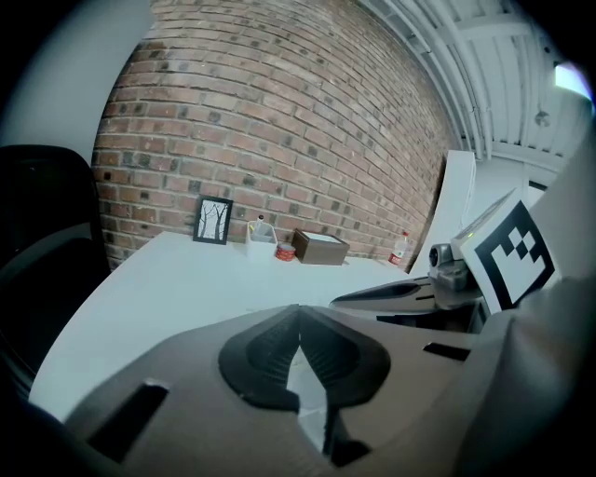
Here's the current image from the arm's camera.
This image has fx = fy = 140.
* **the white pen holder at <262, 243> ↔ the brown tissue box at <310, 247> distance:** 16.5 cm
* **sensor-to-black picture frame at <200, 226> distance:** 40.2 cm
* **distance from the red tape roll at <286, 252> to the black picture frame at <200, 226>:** 29.6 cm
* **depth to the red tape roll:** 46.9 cm
